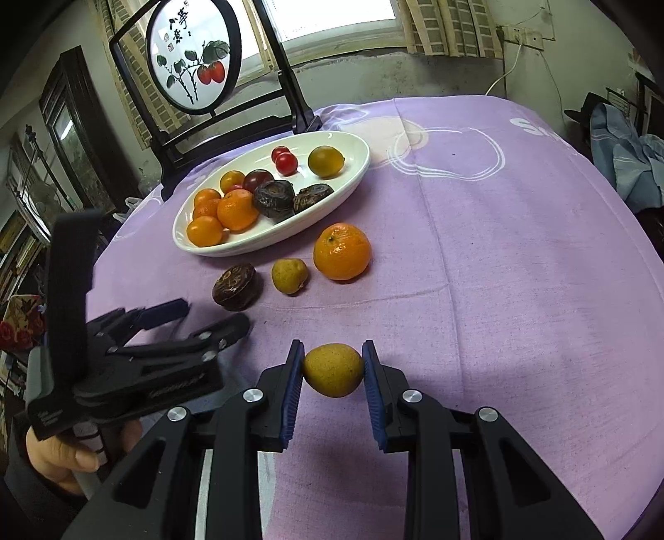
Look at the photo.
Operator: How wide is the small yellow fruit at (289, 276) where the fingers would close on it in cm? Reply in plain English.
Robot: The estimated width of the small yellow fruit at (289, 276) is 2.8 centimeters.
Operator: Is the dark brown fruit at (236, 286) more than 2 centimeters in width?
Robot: yes
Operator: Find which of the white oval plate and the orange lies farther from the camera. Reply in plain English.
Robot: Checking the white oval plate against the orange, the farther from the camera turns out to be the white oval plate.
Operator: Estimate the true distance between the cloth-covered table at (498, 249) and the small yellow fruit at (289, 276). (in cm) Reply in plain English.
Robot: A straight line from the cloth-covered table to the small yellow fruit at (289, 276) would be 16.0 centimeters long.
